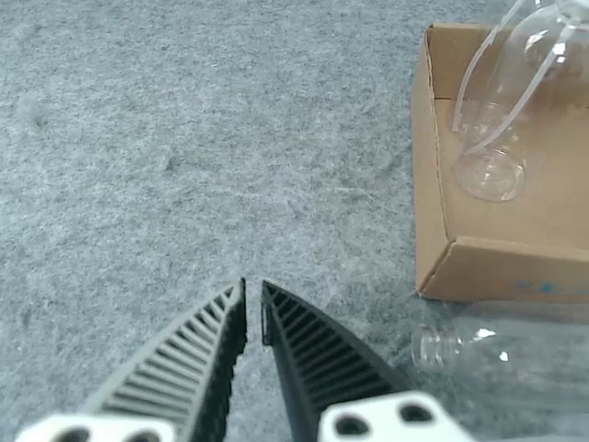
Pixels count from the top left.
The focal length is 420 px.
From this vantage point, how far off is the surface at (437, 44)?
about 291 mm
Does the surface at (499, 253) or the surface at (188, 139) sit farther from the camera?
the surface at (188, 139)
Distance between the cardboard box located at (479, 262) and the surface at (499, 253) please
about 11 mm
The cardboard box located at (479, 262) is it farther from camera than the surface at (220, 271)?
no
Could you estimate how far the surface at (399, 164) is from the camera?
about 299 mm
Give me the direct distance from the surface at (220, 271) to the surface at (291, 238).
about 50 mm
how far away is the surface at (188, 139) from the surface at (399, 164)
about 156 mm
Camera-to-surface at (291, 238) range?
about 270 mm
